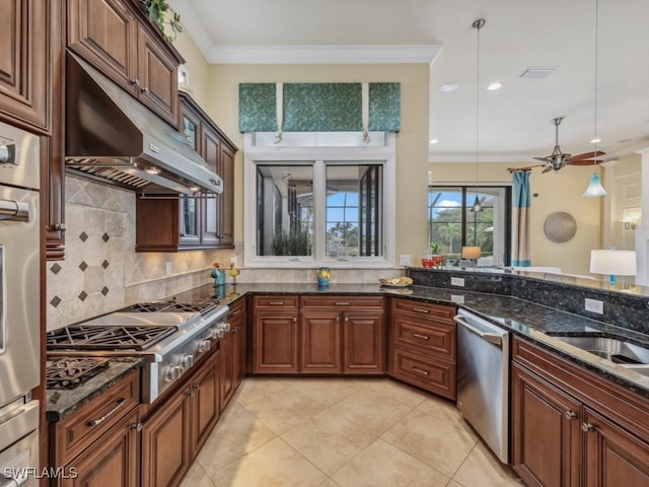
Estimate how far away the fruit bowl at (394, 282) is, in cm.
325.8
